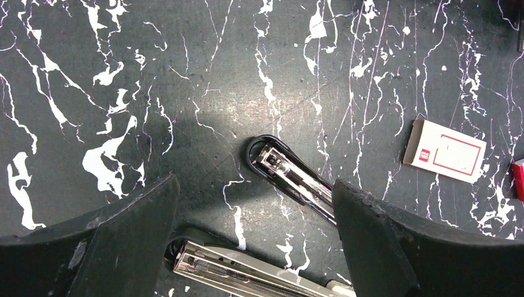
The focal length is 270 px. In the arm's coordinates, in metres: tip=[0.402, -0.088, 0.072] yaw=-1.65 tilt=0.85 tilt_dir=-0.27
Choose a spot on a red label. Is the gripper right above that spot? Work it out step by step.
Red label: at (424, 154)
Spot straight below the gripper: (238, 170)
Offset right in the picture ≈ 0.155 m
Offset up in the picture ≈ 0.012 m
Picture right, in the arm's axes = (cos(yaw), sin(yaw)) = (cos(-1.65), sin(-1.65)) = (-0.079, -0.997)
Picture up, in the arm's axes = (-sin(yaw), cos(yaw)) = (0.997, -0.079)
Move = offset right · picture right + offset up · picture up = 0.155 · (-0.079, -0.997) + 0.012 · (0.997, -0.079) = (0.000, -0.155) m
Goal = tip + move = (0.402, -0.088) + (0.000, -0.155) = (0.402, -0.243) m
Distance to move = √(0.000² + (-0.155)²) = 0.155 m
Lined up (within 0.02 m)? 0.155 ≥ 0.02, so no
